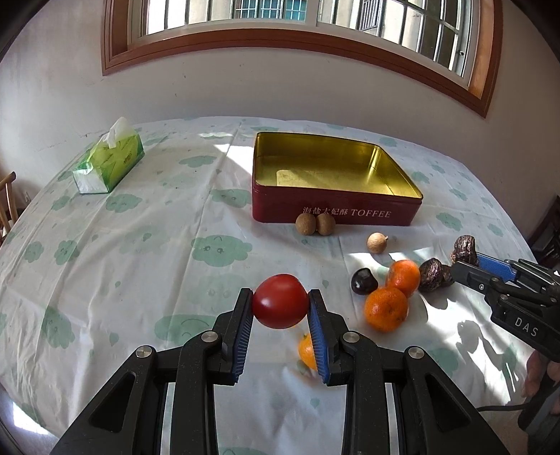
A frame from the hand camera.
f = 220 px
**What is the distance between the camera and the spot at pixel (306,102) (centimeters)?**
about 63.3 cm

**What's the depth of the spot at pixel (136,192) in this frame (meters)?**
about 0.293 m

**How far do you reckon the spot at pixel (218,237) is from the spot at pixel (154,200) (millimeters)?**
about 129 mm

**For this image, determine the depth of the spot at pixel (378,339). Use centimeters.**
about 17.0 cm

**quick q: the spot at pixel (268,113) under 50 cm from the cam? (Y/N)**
N

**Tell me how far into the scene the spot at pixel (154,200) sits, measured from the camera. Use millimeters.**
about 282 mm

